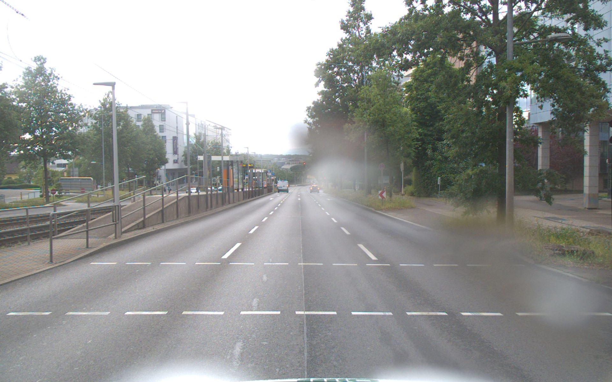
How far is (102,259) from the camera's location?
1087cm

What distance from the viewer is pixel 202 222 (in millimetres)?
22300

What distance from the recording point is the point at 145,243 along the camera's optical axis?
14.0m

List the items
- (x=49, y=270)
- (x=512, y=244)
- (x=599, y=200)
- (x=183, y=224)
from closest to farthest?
(x=49, y=270) < (x=512, y=244) < (x=183, y=224) < (x=599, y=200)

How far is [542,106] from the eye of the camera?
1563 cm

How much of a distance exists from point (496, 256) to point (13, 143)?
39.6m

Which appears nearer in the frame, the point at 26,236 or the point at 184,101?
the point at 26,236

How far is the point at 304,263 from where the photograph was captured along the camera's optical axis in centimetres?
1057

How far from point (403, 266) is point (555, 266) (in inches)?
121

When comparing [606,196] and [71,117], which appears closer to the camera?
[606,196]

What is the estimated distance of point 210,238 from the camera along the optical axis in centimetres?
1535

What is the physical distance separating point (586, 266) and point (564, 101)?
4513 mm

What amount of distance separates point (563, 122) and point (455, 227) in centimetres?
492

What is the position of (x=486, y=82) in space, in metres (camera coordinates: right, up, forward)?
(4.85, 2.78, 14.24)

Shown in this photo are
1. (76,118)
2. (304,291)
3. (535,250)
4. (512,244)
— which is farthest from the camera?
(76,118)

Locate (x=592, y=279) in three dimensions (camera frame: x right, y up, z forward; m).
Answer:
(4.85, -1.51, 8.86)

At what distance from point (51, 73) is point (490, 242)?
51.2m

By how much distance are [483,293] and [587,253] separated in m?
4.93

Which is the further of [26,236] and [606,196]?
[606,196]

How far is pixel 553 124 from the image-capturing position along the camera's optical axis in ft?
51.2

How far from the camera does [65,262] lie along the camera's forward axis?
34.0 ft

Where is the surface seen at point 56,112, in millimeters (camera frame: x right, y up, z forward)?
(-25267, 7101, 51064)

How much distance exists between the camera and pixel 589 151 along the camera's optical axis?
1424cm
